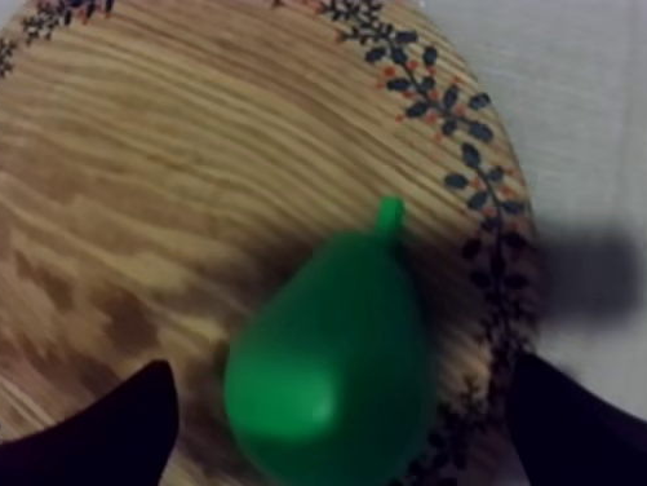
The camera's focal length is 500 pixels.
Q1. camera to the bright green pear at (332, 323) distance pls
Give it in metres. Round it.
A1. Approximately 0.14 metres.

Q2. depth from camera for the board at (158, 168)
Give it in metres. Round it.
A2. Approximately 0.21 metres.

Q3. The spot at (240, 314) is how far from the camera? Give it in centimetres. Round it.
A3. Approximately 21 centimetres.

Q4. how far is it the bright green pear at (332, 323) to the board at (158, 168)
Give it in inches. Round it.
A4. Approximately 5 inches.

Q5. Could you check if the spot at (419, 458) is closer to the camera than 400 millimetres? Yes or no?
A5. Yes.

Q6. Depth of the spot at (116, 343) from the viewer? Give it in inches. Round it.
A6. Approximately 9 inches.

